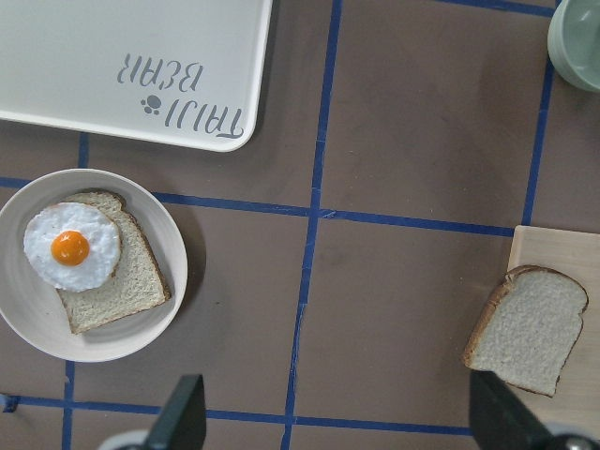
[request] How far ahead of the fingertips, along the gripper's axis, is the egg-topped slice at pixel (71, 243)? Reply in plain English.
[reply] In the gripper's forward direction, the gap from the tips to the egg-topped slice at pixel (71, 243) measures 27 cm.
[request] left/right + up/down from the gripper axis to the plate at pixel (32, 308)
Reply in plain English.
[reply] The in-plane displacement from the gripper axis to the plate at pixel (32, 308) amounts to 30 cm to the left and 6 cm down.
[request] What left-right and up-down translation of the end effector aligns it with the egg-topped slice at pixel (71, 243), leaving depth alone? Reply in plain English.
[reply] Lining the jaws up with the egg-topped slice at pixel (71, 243) requires a translation of 24 cm to the left and 2 cm up.
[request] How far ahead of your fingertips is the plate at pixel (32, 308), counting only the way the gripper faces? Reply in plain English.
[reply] Counting only the direction the gripper points, the plate at pixel (32, 308) is ahead of the jaw tips by 29 cm.
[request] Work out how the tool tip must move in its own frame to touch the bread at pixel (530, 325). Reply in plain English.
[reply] Measured from the fingertips in the gripper frame, the bread at pixel (530, 325) lies 24 cm to the right, 8 cm down and 31 cm forward.
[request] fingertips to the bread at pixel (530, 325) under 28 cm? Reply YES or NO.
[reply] NO
